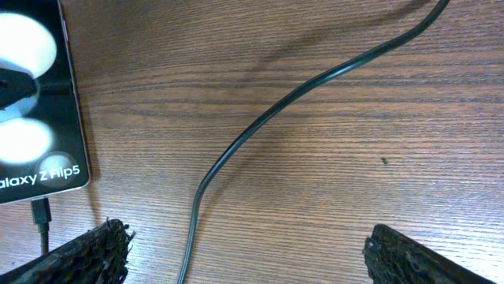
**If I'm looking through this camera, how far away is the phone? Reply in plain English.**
It's 201 mm away.

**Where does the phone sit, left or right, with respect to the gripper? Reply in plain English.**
Left.

